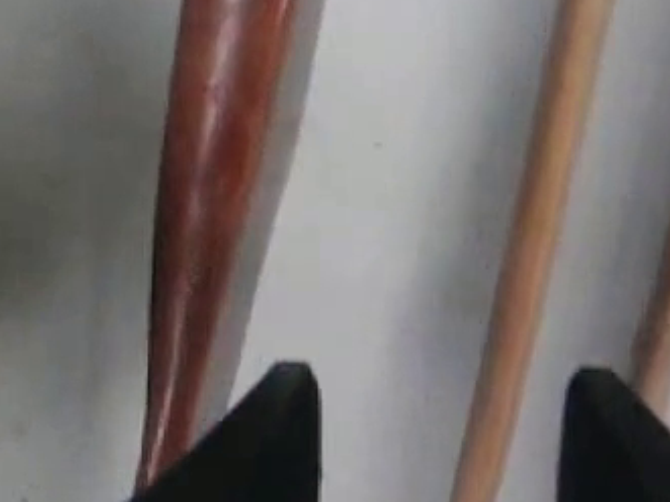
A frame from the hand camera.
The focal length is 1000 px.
[request] Compared with the spot at pixel (35, 266), is the spot at pixel (249, 7) farther from the camera?
[reply] No
[request] Please tell me the depth of the spot at pixel (37, 363) as seen from the camera. Measure in centimetres.
[reply] 17.6 cm
[request] Which lies at a shorter distance from the camera: the spot at pixel (264, 387) or the spot at pixel (90, 464)?
[reply] The spot at pixel (264, 387)
[request] Range to the spot at pixel (207, 363) in centimetres?
[reply] 15.8 cm
[request] Depth of the spot at pixel (407, 134) from the viewer in centimetres?
[reply] 14.5 cm
[request] Judging from the image, how far is the spot at pixel (90, 464) from the spot at pixel (407, 134) in centimetres?
[reply] 8.3 cm
